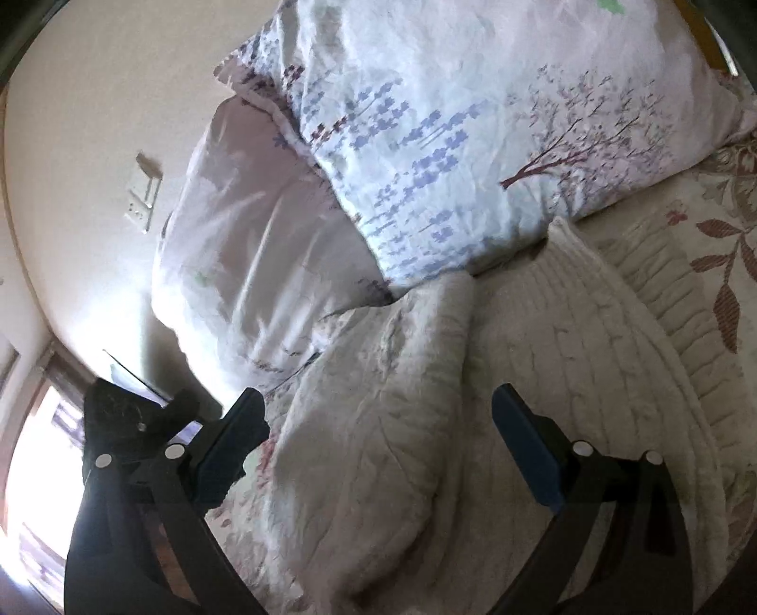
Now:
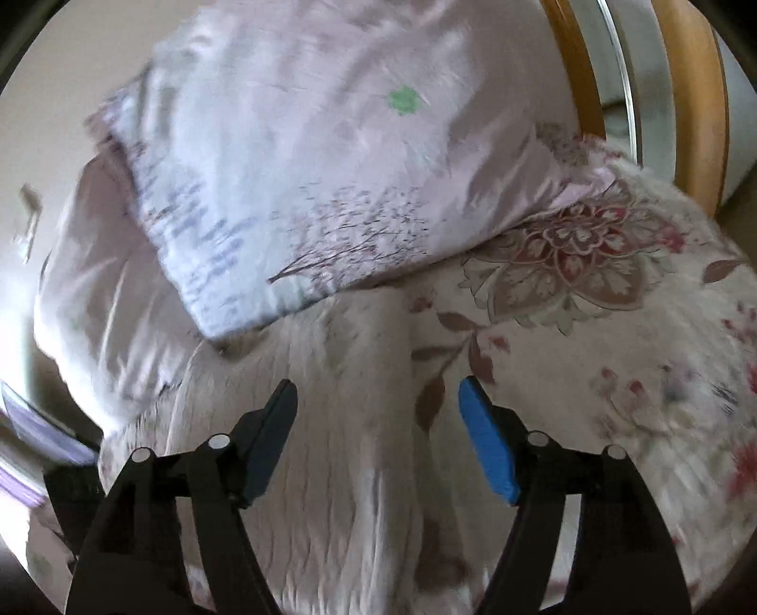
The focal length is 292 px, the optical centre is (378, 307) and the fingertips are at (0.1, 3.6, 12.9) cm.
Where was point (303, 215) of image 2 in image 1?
[546, 99]
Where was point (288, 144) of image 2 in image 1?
[508, 32]
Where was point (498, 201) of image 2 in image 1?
[712, 110]
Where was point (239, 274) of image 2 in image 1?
[459, 178]
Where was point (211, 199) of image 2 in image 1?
[412, 94]
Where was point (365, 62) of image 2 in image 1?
out of view
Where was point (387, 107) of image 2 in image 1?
[597, 7]
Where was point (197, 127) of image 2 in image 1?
[379, 30]
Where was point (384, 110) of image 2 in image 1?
[596, 9]
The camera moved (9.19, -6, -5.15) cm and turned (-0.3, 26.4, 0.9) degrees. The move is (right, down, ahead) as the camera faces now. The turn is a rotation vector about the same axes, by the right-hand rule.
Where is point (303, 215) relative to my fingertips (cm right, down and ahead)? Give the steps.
Same point in image 1: (546, 99)
Lens distortion: too large to triangulate
Depth by eye ≈ 20.5 cm
Right of the camera ≈ -5.6 cm
Down from the camera ≈ -6.9 cm
Offset = (right, down, depth) - fingertips = (-5.6, -6.9, 20.5) - (0.1, 3.6, 12.9) = (-5.7, -10.5, 7.6) cm
Between the fingers? no
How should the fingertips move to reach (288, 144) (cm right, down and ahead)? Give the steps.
Same point in image 1: (508, 32)
Lens distortion: too large to triangulate
Depth by eye ≈ 18.2 cm
Right of the camera ≈ -6.6 cm
Down from the camera ≈ -11.9 cm
Offset = (right, down, depth) - fingertips = (-6.6, -11.9, 18.2) - (0.1, 3.6, 12.9) = (-6.7, -15.5, 5.3) cm
Between the fingers? no
